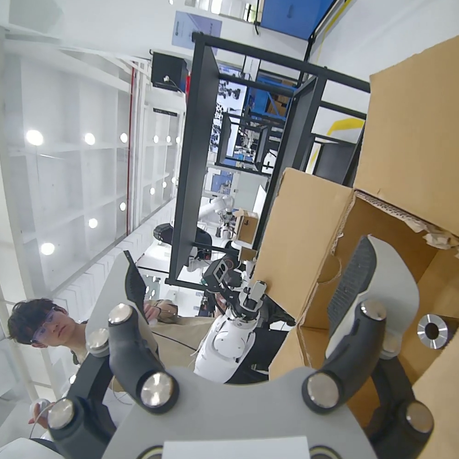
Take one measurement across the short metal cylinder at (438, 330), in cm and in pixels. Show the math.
Actual size ≈ 3.5 cm
Opposite edges: (435, 349), (441, 315)
Size in pixels = √((441 − 435)² + (349 − 315)²) = 35 px
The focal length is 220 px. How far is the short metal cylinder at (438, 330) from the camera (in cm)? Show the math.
Distance from the camera = focal length × actual size ÷ size in pixels = 220 × 3.5 ÷ 35 = 22.0 cm
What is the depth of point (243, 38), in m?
2.593
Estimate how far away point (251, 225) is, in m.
1.720
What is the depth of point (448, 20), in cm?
101.4
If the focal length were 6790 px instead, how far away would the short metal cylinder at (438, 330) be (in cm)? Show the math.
Distance from the camera = focal length × actual size ÷ size in pixels = 6790 × 3.5 ÷ 35 = 679.0 cm
